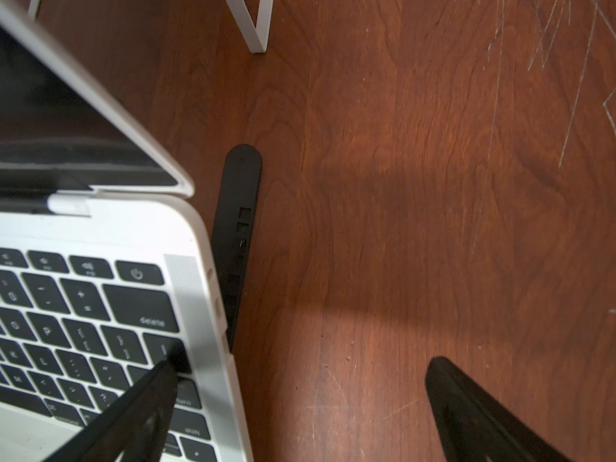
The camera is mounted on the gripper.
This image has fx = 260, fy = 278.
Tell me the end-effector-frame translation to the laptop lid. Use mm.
left 53, then up 84, then back 5
